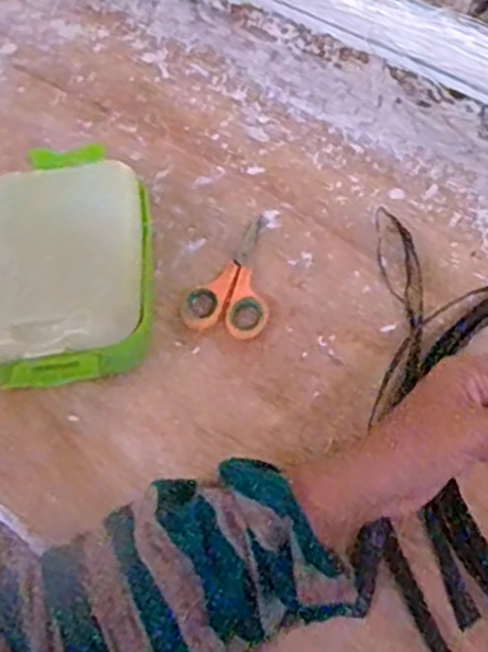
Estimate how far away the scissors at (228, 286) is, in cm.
57.1
